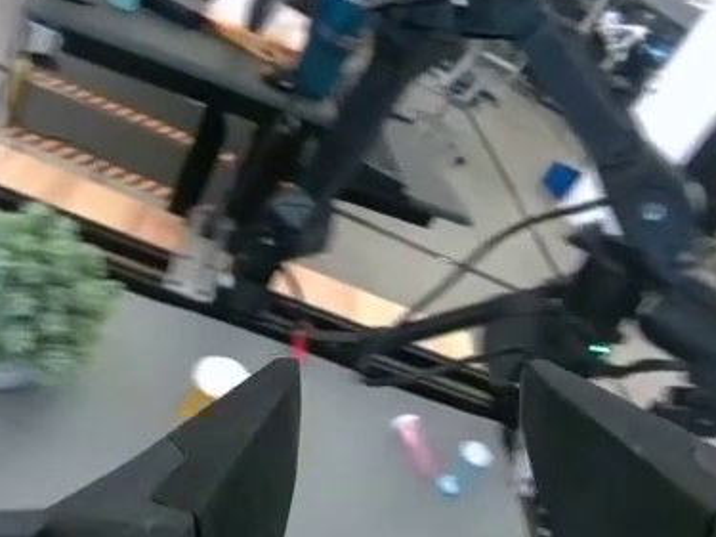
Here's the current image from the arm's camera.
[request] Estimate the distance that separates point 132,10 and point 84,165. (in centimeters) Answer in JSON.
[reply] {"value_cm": 147.3}
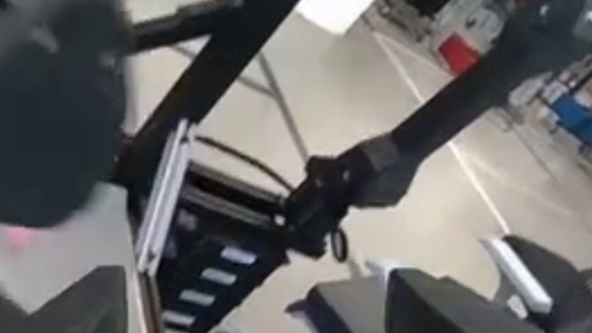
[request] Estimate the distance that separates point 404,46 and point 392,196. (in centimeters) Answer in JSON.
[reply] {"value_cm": 489.7}
